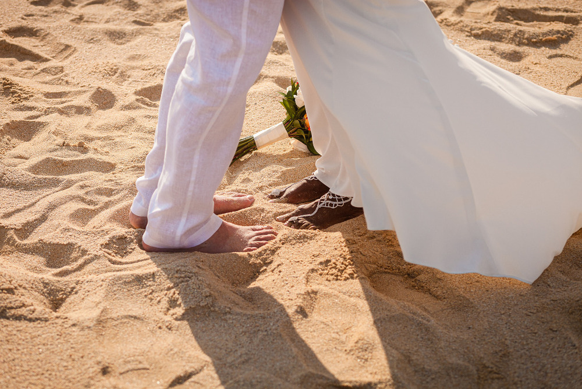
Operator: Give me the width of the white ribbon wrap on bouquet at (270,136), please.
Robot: 0.03m
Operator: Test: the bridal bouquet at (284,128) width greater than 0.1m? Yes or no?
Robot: yes
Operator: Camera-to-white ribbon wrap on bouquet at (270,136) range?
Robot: 1.40m
